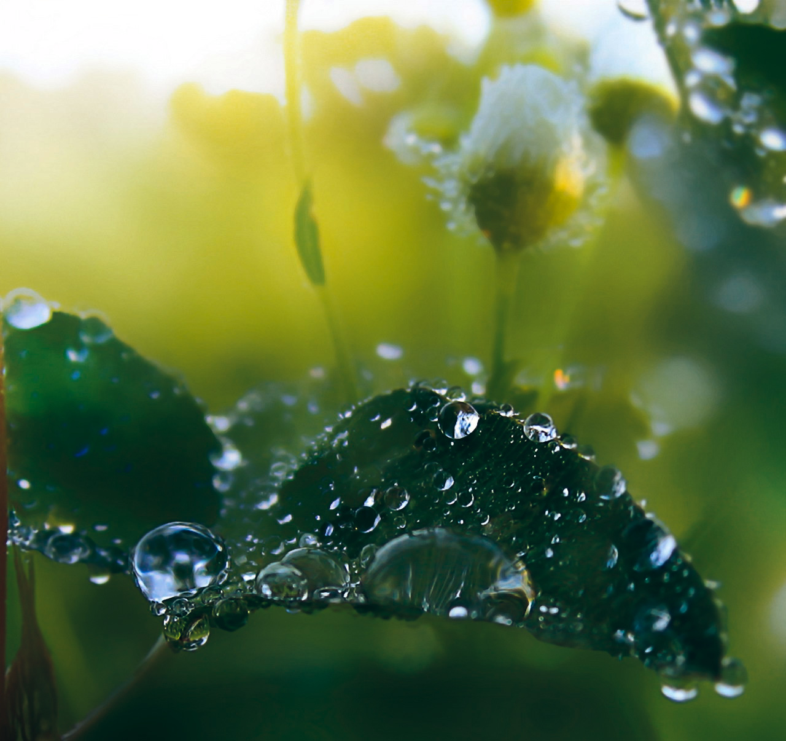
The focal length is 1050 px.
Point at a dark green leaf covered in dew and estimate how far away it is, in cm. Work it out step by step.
Position in the image: (487, 535)
Edges: (287, 480), (719, 606)
Size in the image = √((719 - 287)² + (606 - 480)²) = 450 px
Actual size ≈ 1.9 cm
Depth = focal length · actual size / size in the image = 1050 · 1.9 / 450 = 4.4 cm
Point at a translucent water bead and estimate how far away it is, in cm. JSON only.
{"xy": [178, 561], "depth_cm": 4.4}
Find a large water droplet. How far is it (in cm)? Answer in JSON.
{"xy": [444, 575], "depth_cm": 4.2}
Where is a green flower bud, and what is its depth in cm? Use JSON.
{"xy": [525, 162], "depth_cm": 5.3}
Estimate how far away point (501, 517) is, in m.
0.045
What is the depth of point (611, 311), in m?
0.066
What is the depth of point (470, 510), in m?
0.045
